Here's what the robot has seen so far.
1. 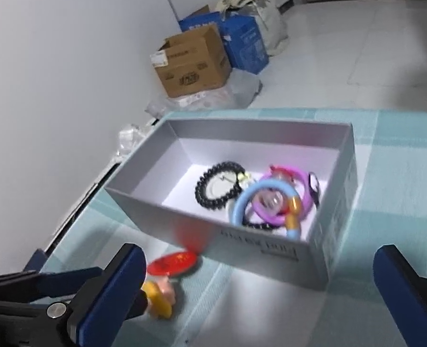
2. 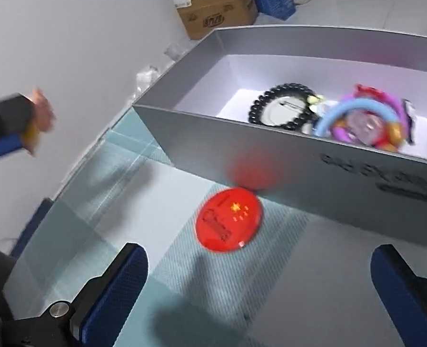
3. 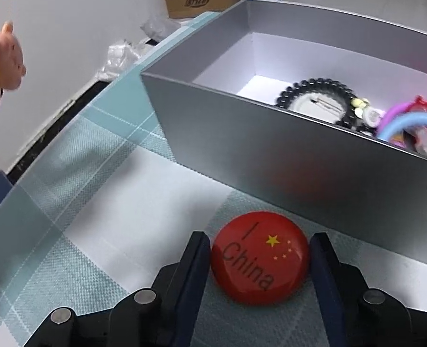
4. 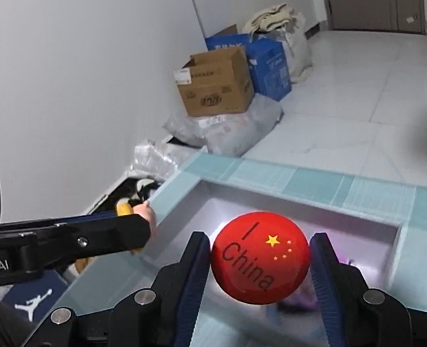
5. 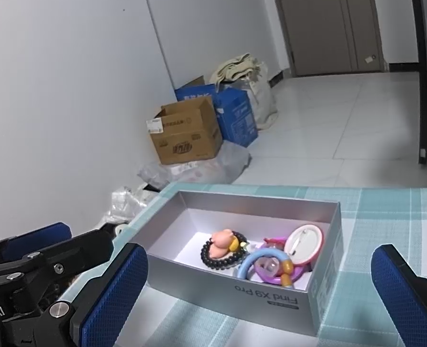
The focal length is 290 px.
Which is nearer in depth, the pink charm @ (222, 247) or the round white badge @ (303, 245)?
the round white badge
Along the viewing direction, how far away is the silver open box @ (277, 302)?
roughly 7.3in
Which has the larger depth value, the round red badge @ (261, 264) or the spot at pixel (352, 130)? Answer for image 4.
the spot at pixel (352, 130)
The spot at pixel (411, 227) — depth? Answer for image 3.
roughly 3.7in
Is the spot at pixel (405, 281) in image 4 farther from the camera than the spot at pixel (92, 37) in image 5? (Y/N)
N
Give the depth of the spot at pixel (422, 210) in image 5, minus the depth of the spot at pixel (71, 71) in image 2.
-23.9in
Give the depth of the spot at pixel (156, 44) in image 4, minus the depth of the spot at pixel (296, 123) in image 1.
35.2in
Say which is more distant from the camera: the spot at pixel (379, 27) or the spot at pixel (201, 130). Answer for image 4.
the spot at pixel (379, 27)
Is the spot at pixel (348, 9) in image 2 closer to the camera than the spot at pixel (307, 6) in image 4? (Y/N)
Y
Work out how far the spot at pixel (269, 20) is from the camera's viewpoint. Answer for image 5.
roughly 89.6in
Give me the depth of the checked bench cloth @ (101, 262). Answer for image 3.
roughly 5.6in
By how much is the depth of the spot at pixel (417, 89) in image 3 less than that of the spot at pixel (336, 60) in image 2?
1.4in
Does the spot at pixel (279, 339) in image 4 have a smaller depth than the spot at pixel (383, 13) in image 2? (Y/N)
Y
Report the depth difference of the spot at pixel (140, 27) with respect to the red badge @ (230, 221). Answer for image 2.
roughly 32.5in
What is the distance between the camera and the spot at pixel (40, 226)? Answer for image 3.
roughly 6.4in
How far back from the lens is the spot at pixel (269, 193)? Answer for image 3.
roughly 5.4in
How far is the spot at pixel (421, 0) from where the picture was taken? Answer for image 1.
roughly 58.8in
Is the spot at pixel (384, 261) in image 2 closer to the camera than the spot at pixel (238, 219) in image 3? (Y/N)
Y
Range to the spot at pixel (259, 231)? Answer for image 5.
roughly 11.6in
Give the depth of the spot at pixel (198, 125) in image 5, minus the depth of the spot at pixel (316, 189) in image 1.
37.5in
